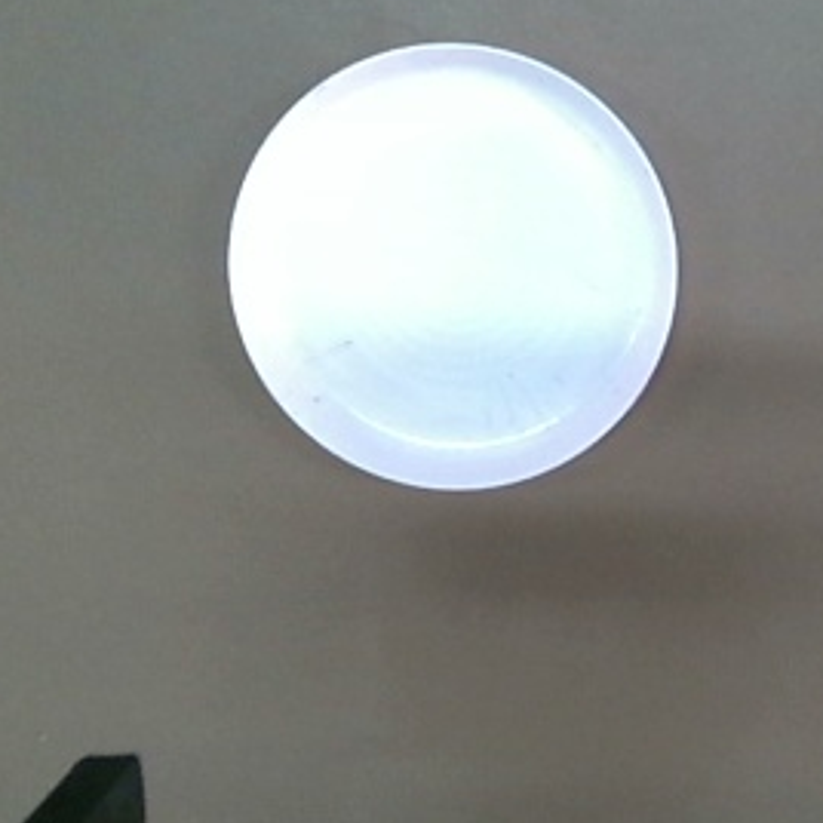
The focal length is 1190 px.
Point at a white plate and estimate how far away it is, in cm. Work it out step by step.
Pixel: (456, 241)
Edges: (228, 265), (674, 265)
Size in pixels = 674 - 228 = 446 px
True size ~ 18.6 cm
Depth = focal length * true size / size in pixels = 1190 * 18.6 / 446 = 49.6 cm
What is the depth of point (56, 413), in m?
0.521
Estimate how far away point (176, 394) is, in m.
0.519
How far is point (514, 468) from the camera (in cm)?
51.1
